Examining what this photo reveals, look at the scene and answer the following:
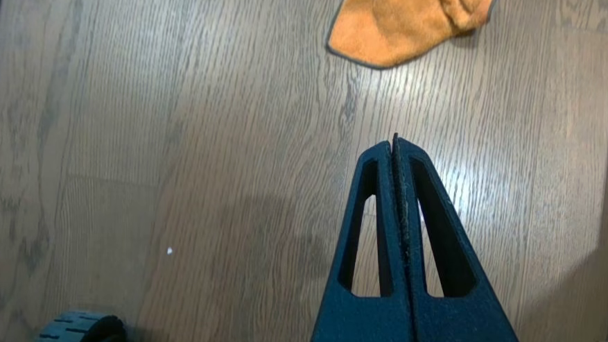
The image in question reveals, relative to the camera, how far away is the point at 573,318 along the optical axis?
55.0cm

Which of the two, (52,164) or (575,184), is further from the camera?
(52,164)

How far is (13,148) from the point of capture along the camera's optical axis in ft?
2.160

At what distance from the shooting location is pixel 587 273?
55.3 centimetres

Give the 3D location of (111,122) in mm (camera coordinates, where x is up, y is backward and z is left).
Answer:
(67, -643, 264)

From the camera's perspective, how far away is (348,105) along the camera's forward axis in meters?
0.604

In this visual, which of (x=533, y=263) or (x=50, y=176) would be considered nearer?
(x=533, y=263)

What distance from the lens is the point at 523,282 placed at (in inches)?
21.93

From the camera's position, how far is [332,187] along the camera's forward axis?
597 mm

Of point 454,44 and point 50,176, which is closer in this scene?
point 454,44

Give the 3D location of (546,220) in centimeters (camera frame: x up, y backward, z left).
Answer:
(-6.6, -56.1, -32.5)

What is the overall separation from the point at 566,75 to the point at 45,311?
782mm

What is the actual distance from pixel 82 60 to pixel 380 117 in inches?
16.60

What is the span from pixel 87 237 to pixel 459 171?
511mm

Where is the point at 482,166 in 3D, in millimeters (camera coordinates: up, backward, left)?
(6, -576, -239)

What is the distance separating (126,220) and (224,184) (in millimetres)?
143

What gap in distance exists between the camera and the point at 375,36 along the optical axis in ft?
1.964

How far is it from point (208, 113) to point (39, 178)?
24.9 centimetres

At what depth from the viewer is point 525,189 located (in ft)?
1.859

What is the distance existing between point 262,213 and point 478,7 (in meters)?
0.385

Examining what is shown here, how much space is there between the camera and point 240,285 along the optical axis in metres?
0.602
